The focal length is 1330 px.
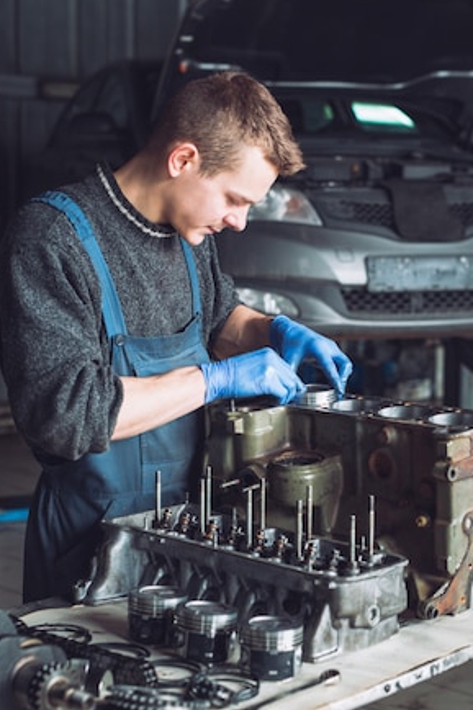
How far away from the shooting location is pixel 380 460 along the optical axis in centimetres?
214

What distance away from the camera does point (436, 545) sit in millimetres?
2043

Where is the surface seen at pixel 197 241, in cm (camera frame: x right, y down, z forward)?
(-7, -20, 233)

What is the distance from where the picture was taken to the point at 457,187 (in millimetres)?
5347

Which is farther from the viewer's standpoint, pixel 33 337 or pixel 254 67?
pixel 254 67

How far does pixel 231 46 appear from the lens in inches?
222

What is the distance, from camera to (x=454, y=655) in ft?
6.03

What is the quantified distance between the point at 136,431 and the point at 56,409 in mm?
182

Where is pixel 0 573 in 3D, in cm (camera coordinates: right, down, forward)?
(-84, 78, 476)

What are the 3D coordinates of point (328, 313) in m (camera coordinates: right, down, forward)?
(0.34, -0.16, 4.95)

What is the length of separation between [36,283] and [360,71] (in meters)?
4.24

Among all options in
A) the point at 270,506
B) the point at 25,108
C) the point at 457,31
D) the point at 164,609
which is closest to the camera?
the point at 164,609

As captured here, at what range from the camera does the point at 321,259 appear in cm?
495

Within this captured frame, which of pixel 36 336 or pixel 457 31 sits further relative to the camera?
pixel 457 31

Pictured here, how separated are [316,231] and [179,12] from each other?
4328 mm

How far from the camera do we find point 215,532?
2.00 meters

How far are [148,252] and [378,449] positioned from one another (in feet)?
1.77

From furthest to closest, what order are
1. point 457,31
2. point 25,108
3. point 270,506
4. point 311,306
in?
1. point 25,108
2. point 457,31
3. point 311,306
4. point 270,506

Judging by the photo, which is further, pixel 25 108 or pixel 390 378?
pixel 25 108

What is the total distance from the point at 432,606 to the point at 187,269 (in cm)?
80

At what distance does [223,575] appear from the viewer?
1924mm

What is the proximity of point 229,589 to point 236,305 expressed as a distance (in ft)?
2.95

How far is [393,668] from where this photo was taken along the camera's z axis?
177cm
